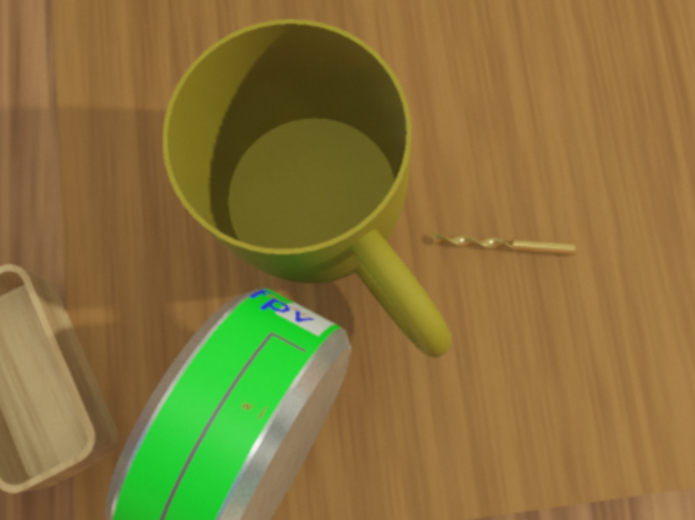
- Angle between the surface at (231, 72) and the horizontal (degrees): 89
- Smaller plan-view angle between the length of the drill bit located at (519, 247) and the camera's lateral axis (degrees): 6
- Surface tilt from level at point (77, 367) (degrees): 90
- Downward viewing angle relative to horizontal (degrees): 77
